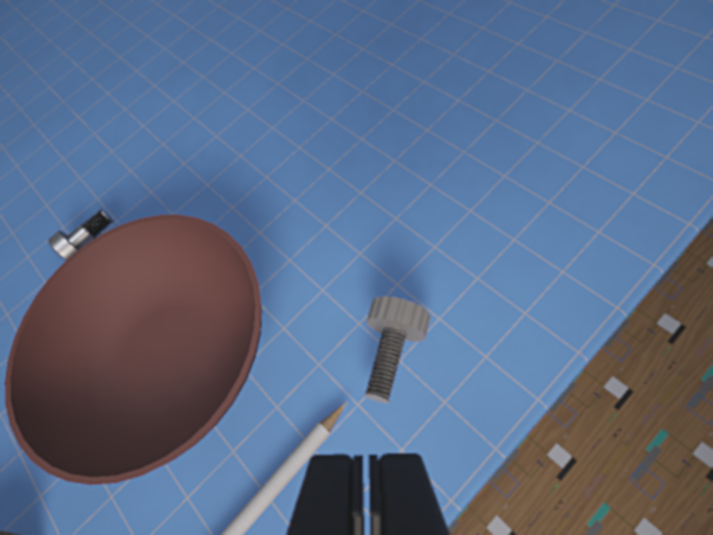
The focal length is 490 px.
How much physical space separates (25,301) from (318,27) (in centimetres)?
27.1

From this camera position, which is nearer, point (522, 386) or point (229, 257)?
point (522, 386)

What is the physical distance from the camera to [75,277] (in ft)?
0.870

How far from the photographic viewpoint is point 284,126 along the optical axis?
0.322m

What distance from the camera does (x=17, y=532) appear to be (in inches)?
9.37

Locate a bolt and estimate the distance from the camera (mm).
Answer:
(394, 329), 222 mm

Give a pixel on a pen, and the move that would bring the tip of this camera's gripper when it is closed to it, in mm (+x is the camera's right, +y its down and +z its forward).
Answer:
[283, 474], offset (-34, 40, 109)

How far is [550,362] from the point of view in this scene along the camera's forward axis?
22.0 cm

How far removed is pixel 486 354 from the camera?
228 millimetres

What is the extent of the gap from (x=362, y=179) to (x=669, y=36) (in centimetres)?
19.8

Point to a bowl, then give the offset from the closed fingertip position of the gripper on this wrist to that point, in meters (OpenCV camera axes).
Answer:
(132, 350), offset (-0.123, -0.006, 0.159)

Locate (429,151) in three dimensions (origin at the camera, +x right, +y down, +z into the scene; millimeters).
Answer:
(43, -68, 288)

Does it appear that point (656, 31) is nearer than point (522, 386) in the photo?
No

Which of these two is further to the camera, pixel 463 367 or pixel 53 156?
pixel 53 156

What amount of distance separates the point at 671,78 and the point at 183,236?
0.933 ft

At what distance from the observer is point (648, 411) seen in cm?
89.7

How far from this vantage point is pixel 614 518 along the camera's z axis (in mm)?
835

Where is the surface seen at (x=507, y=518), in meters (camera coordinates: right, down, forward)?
(0.268, 0.446, 0.869)

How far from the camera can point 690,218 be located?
236 millimetres

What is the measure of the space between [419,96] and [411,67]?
0.090 feet
